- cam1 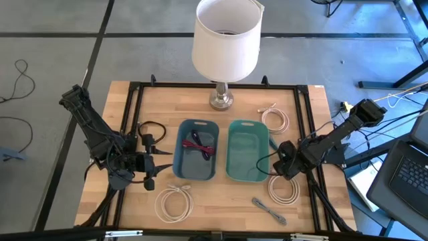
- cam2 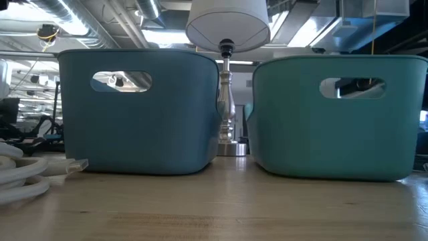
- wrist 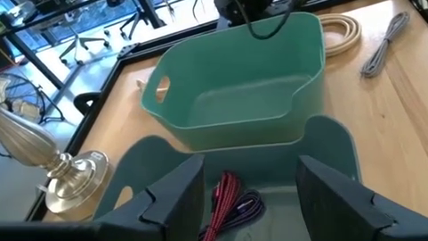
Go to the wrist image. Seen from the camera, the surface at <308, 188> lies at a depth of 9.2 cm.
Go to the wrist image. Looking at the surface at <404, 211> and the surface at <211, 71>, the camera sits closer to the surface at <404, 211>.
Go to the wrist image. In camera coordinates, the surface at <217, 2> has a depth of 56.2 cm.
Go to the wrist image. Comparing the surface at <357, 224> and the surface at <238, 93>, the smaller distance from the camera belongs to the surface at <357, 224>.
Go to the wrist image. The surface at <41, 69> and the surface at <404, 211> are 355.6 cm apart.
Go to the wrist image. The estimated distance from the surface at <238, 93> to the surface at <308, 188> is 47.8 cm.
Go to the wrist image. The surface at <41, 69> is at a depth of 305.0 cm.
